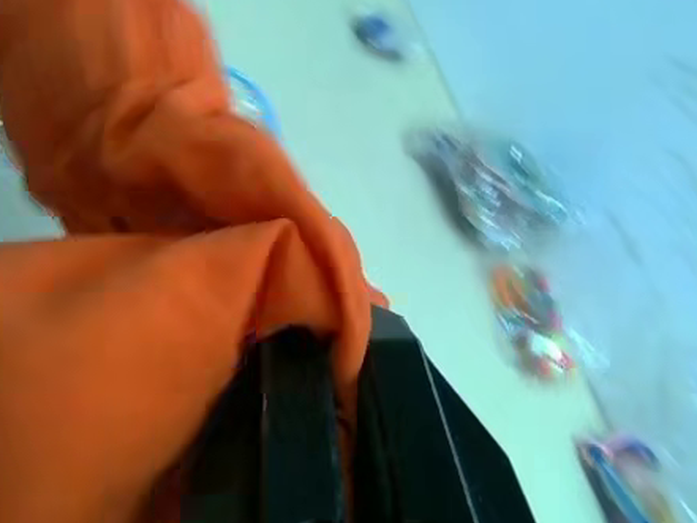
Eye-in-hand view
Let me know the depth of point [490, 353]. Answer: 51.5 centimeters.
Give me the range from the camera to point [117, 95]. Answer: 10.4 centimeters.
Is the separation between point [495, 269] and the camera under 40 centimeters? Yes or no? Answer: No.
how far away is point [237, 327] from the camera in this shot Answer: 7.0 centimeters.
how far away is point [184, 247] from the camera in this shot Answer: 7.3 centimeters.
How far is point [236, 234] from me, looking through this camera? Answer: 7.5 centimeters.
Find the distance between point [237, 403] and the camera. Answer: 6.6 centimeters.
